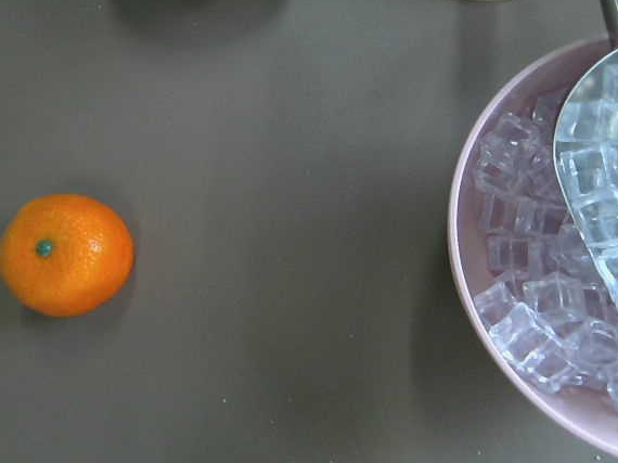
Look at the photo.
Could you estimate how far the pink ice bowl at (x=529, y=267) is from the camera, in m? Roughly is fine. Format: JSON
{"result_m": 0.28}
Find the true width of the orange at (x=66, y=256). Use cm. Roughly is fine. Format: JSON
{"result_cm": 7}
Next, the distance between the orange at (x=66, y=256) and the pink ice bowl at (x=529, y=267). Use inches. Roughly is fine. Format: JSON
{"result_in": 10}
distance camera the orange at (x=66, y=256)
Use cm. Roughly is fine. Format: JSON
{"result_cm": 28}
